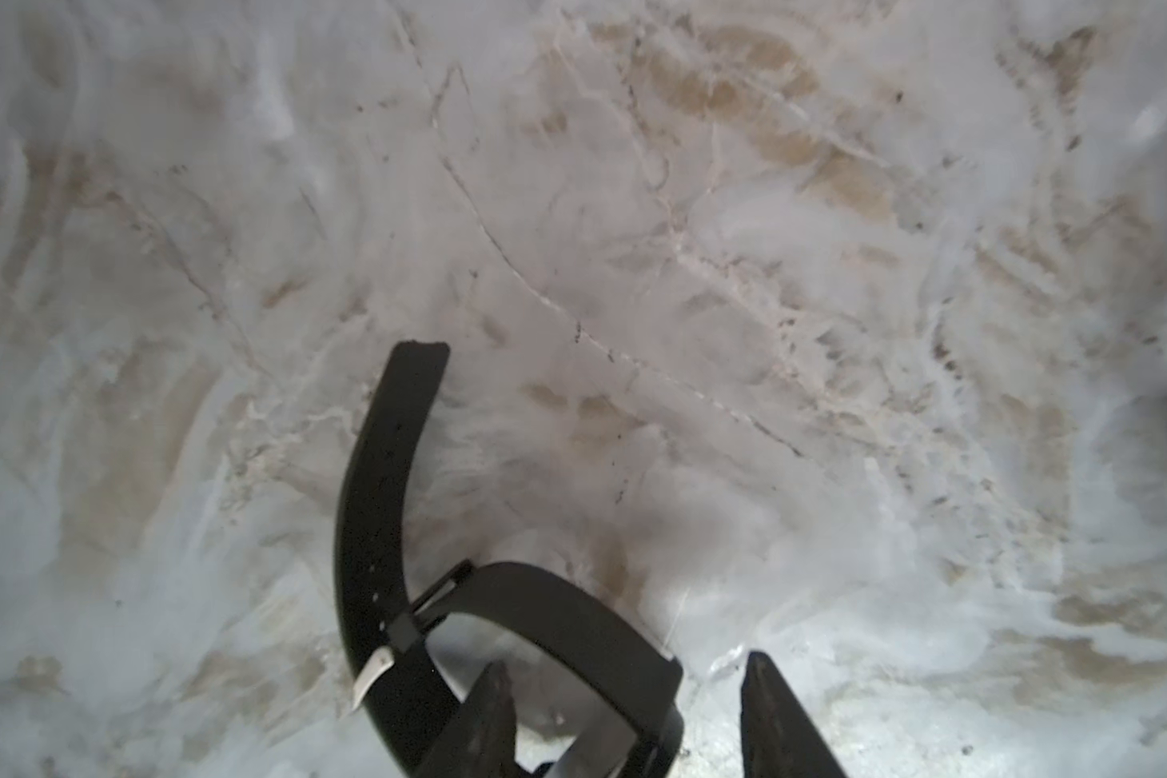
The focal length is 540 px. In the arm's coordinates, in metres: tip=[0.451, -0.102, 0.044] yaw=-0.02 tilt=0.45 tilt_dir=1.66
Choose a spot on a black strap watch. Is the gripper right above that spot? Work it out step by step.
Black strap watch: at (373, 507)
Where the gripper would land: (624, 611)
Error right in the image ≈ -0.053 m
Error up in the image ≈ 0.024 m
Image right, in the arm's axes = (cos(yaw), sin(yaw)) = (cos(-0.02), sin(-0.02)) = (1.000, -0.020)
Image up, in the arm's axes = (-sin(yaw), cos(yaw)) = (0.020, 1.000)
Move = error right * image right + error up * image up = -0.053 * (1.000, -0.020) + 0.024 * (0.020, 1.000) = (-0.053, 0.025) m
New position = tip + move = (0.451, -0.102) + (-0.053, 0.025) = (0.398, -0.077) m
Length of the move = sqrt((-0.053)^2 + 0.025^2) = 0.059 m
Lined up (within 0.02 m)? 0.059 >= 0.02, so no
